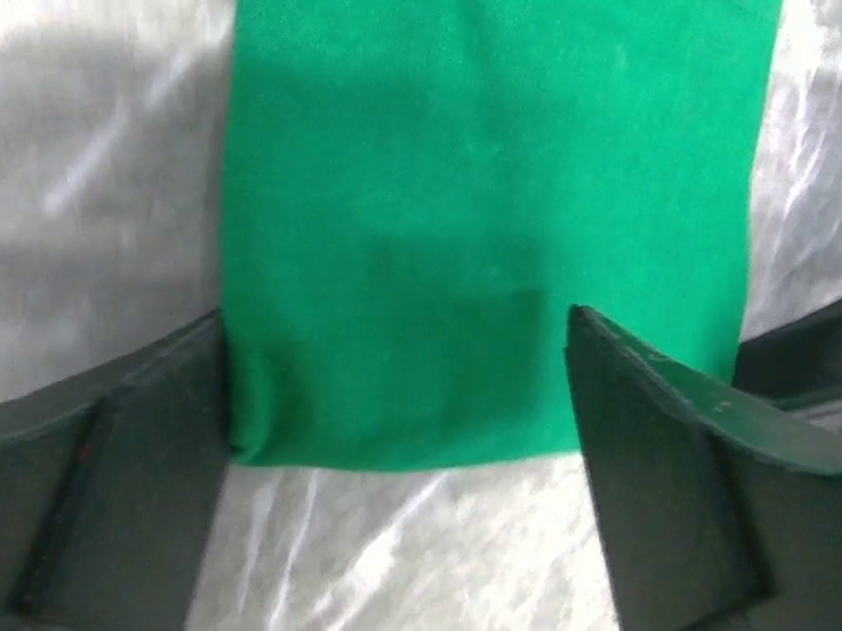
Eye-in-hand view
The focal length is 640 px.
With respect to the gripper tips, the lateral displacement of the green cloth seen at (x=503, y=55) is 2.4 centimetres right.
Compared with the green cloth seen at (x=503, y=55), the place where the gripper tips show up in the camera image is lower.
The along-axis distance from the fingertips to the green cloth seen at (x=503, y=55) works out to 7.0 centimetres.
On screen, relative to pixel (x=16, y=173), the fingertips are lower.
